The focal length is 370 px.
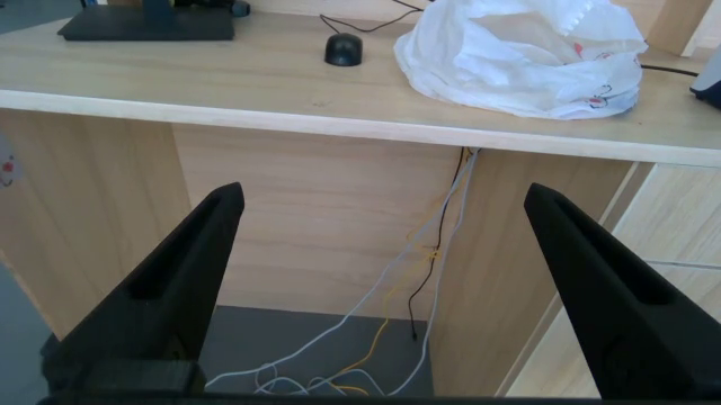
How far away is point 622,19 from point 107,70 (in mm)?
663

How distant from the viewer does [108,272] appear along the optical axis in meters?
0.74

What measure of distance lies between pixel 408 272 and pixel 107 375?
3.564ft

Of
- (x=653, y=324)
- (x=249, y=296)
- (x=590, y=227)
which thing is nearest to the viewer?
(x=653, y=324)

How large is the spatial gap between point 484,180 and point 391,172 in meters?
0.23

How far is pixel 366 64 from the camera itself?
19.92 inches

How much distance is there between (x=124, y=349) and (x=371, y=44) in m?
0.60

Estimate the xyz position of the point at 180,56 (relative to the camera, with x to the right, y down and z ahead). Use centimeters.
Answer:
(-22.9, -20.6, 48.9)

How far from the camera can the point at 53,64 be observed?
17.18 inches

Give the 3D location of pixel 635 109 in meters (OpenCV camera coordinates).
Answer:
(0.328, -0.118, 0.419)

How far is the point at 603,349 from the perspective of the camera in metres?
0.09

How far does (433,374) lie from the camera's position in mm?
1117

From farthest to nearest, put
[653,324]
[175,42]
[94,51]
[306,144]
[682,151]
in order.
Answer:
1. [306,144]
2. [175,42]
3. [94,51]
4. [682,151]
5. [653,324]

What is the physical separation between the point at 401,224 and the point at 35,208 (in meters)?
0.77

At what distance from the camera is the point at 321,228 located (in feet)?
3.46

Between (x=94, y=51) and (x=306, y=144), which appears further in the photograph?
(x=306, y=144)

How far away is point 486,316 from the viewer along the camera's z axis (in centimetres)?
74.6

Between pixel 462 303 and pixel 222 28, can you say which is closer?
pixel 222 28

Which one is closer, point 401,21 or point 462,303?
point 401,21

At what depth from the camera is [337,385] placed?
1106 mm

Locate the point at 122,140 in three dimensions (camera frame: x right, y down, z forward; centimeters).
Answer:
(-45.4, -14.1, 72.5)

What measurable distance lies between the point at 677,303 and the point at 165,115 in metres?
0.41

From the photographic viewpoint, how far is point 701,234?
442 mm
